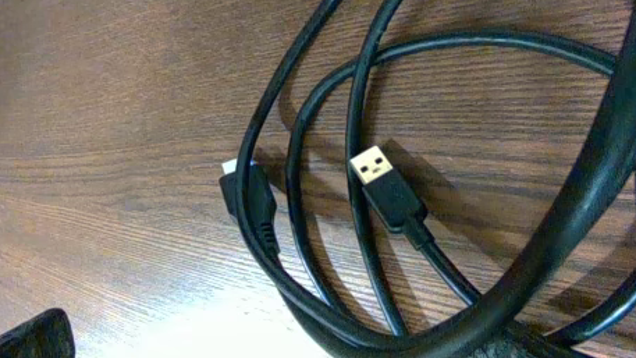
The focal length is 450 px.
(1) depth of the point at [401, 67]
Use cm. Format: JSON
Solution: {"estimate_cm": 17}
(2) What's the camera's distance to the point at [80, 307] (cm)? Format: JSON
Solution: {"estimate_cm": 31}
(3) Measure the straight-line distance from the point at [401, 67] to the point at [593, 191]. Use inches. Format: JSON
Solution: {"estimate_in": 4}
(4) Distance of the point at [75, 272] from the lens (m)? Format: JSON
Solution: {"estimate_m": 0.31}
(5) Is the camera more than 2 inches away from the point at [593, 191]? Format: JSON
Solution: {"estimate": true}
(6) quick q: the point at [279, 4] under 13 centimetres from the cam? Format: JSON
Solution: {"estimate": false}
